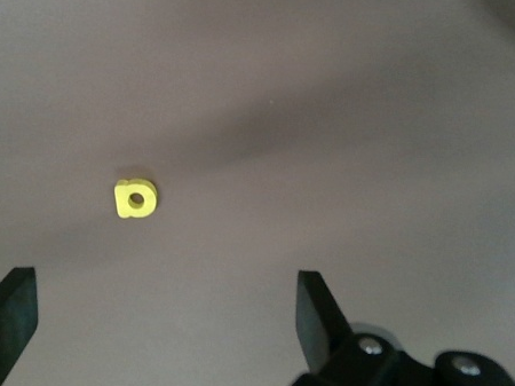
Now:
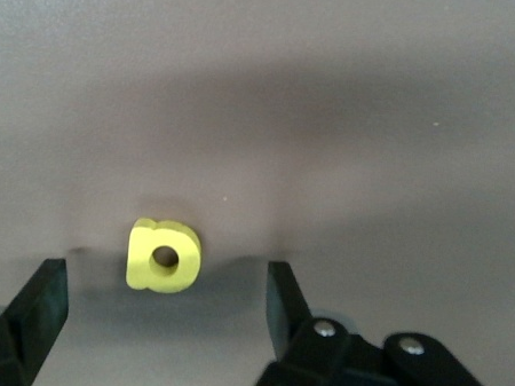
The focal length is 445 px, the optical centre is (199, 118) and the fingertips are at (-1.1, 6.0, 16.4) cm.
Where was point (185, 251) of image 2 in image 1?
[146, 194]
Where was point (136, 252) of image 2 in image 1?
[120, 198]
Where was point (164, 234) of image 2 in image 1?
[134, 186]
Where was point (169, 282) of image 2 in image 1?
[143, 210]
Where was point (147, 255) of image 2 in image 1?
[126, 198]
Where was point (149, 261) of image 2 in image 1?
[128, 201]
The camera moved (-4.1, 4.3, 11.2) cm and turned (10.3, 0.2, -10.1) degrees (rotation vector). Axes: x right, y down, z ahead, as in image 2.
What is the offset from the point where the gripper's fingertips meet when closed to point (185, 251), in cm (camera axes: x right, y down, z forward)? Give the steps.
Same point in image 1: (146, 194)
Lens distortion: small
With the camera's turn undone = (146, 194) rotated by (-10.3, -0.2, 10.1) degrees = (122, 268)
Parallax in x = 122 - 185 = -63 px
Pixels from centre = 122 - 199 = -77 px
Depth = (focal length × move right - pixels from centre × move ahead) / parallax = (445 × (-4.1) - (-77) × 11.2) / (-63) = (-1824.5 - (-862.4)) / (-63) = -962.1 / (-63) = 15.3 cm
Right of the camera = (x - centre x) × depth / focal length = (185 - 199) × 15.3 / 445 = -0.5 cm
Down from the camera = (y - centre y) × depth / focal length = (251 - 118) × 15.3 / 445 = 4.6 cm
Offset = (right, down, depth) - fingertips = (-0.5, 4.6, 15.3) - (-1.1, 6.0, 16.4) = (0.6, -1.4, -1.1) cm
Would the fingertips close on that exact spot? maybe
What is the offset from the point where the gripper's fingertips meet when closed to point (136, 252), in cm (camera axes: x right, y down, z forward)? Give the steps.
Same point in image 1: (120, 198)
Lens distortion: small
With the camera's turn undone = (120, 198) rotated by (-10.3, -0.2, 10.1) degrees = (94, 268)
Parallax in x = 94 - 136 = -42 px
Pixels from centre = 94 - 199 = -105 px
Depth = (focal length × move right - pixels from centre × move ahead) / parallax = (445 × (-4.1) - (-105) × 11.2) / (-42) = (-1824.5 - (-1176)) / (-42) = -648.5 / (-42) = 15.4 cm
Right of the camera = (x - centre x) × depth / focal length = (136 - 199) × 15.4 / 445 = -2.2 cm
Down from the camera = (y - centre y) × depth / focal length = (252 - 118) × 15.4 / 445 = 4.6 cm
Offset = (right, down, depth) - fingertips = (-2.2, 4.6, 15.4) - (-1.1, 6.0, 16.4) = (-1.1, -1.4, -1.0) cm
Would the fingertips close on that exact spot? maybe
